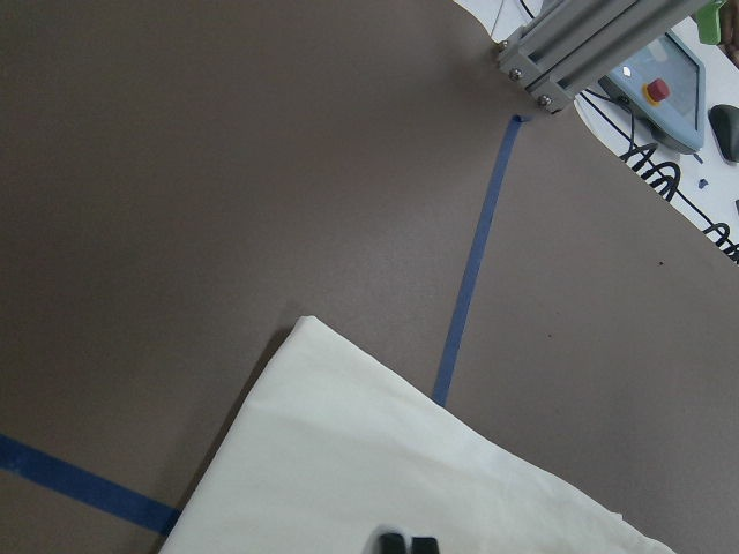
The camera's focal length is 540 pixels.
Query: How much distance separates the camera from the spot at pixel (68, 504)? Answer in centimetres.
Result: It's roughly 19.7 centimetres from the lens.
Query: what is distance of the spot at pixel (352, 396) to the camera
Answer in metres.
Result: Close to 0.268 metres.
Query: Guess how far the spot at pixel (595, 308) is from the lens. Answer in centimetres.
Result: Close to 40.1 centimetres.
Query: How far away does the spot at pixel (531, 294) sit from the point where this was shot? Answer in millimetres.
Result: Roughly 368 millimetres from the viewpoint.
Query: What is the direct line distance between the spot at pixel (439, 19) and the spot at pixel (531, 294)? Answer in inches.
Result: Estimated: 8.7 inches.
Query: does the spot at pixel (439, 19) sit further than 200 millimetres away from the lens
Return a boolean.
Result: True
